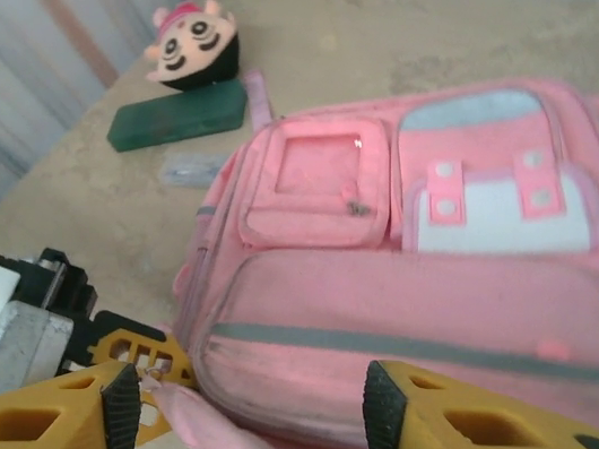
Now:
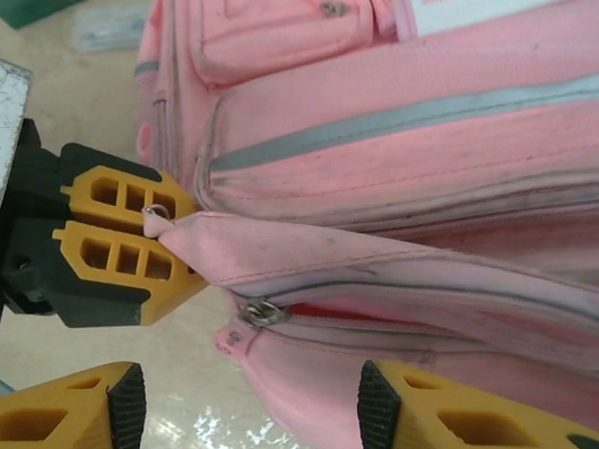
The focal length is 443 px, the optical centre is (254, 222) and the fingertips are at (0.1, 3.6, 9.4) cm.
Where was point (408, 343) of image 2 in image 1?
out of view
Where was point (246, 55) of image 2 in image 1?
[278, 230]
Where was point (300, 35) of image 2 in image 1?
[323, 225]
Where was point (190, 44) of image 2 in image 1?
[240, 206]
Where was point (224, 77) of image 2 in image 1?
[257, 241]
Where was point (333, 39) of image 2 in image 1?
[348, 236]
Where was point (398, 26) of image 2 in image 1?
[403, 238]
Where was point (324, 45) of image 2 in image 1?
[340, 239]
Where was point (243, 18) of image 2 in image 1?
[287, 196]
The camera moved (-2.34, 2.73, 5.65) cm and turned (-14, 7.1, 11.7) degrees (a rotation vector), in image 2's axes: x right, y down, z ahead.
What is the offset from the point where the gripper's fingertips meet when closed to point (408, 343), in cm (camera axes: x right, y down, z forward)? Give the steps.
Same point in image 1: out of view, so can't triangulate
Estimated depth: about 16.1 cm
Right of the camera = (x - centre x) * depth / focal length = (408 - 254) * 16.1 / 443 = 5.6 cm
Down from the camera = (y - centre y) * depth / focal length = (343 - 222) * 16.1 / 443 = 4.4 cm
From the fingertips = (right, down, depth) - fingertips = (5.6, 4.4, 16.1) - (0.1, 3.6, 9.4) = (5.5, 0.8, 6.7) cm
Is that point where the fingertips would close? no
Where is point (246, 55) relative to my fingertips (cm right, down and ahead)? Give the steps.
Same point in image 1: (278, 230)
Lens distortion: small
With the camera's turn undone = (278, 230) rotated by (14, -7.1, -11.7) degrees = (213, 121)
Shift in y = 121 - 55 = 66 px
Pixels from centre = 121 - 222 = -101 px
Depth = (focal length * move down - pixels from centre * move ahead) / shift = (443 * 2.73 - (-101) * 5.65) / 66 = (1209.39 - (-570.65)) / 66 = 1780.04 / 66 = 27.0 cm
Right of the camera = (x - centre x) * depth / focal length = (246 - 254) * 27.0 / 443 = -0.5 cm
Down from the camera = (y - centre y) * depth / focal length = (55 - 222) * 27.0 / 443 = -10.2 cm
From the fingertips = (right, down, depth) - fingertips = (-0.5, -10.2, 27.0) - (0.1, 3.6, 9.4) = (-0.6, -13.8, 17.6) cm
Is that point where the fingertips would close? no
